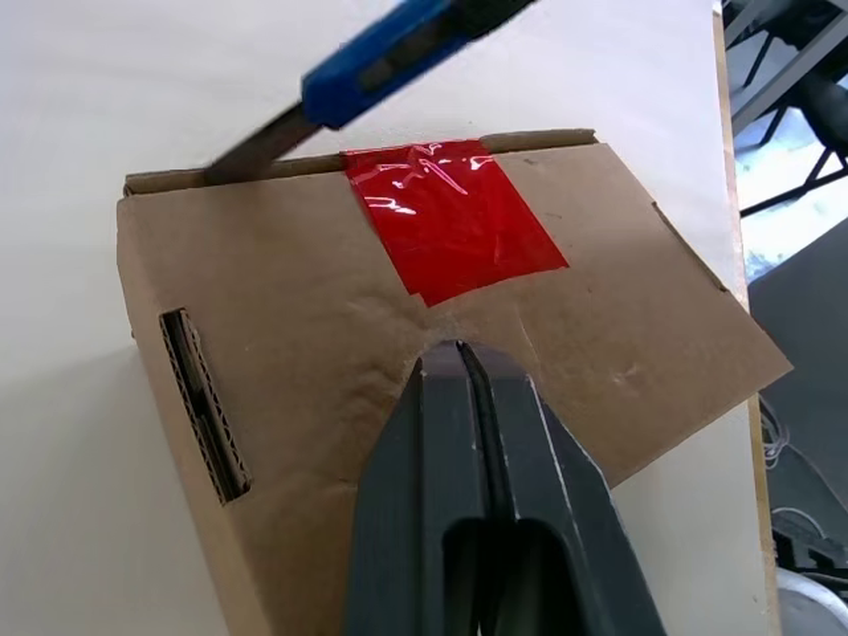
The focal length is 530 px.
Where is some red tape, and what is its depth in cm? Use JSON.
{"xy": [457, 231], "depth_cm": 12.5}
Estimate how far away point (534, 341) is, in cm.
11.4
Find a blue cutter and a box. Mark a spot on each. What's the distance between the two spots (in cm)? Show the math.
Blue cutter: at (422, 32), depth: about 9.2 cm
Box: at (281, 331), depth: about 9.6 cm
Gap in the image plane: about 5.9 cm
Depth gap = 9.6 - 9.2 = 0.4 cm
Total distance = sqrt(gap in the image plane^2 + depth gap^2) = sqrt(5.9^2 + 0.4^2) = 5.9 cm
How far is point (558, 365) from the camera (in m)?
0.113
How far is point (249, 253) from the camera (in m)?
0.104
